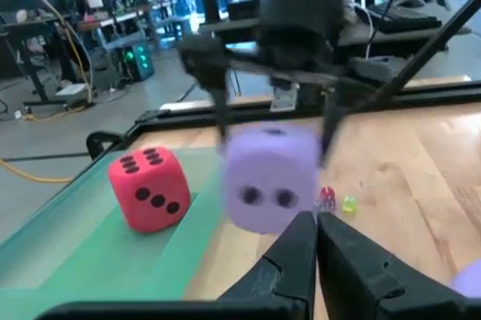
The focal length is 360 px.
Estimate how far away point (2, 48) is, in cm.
459.9
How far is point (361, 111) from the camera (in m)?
0.696
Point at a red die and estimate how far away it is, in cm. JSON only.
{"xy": [147, 178], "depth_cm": 40.5}
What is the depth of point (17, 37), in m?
3.606
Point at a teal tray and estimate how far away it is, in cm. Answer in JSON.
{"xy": [74, 258], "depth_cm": 41.6}
